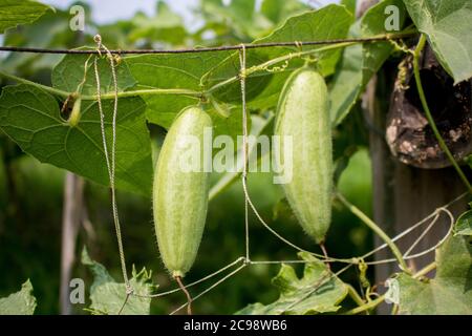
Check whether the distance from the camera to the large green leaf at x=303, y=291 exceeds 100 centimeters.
no
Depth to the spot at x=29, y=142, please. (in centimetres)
64.3 centimeters
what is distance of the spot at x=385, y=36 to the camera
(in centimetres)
67.9 centimeters
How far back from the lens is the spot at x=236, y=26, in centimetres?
100.5 centimeters
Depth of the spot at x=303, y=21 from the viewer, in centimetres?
65.6 centimeters
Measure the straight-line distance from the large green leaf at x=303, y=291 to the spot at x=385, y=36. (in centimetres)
15.9 centimeters
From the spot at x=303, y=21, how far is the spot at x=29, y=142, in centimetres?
17.0 centimeters
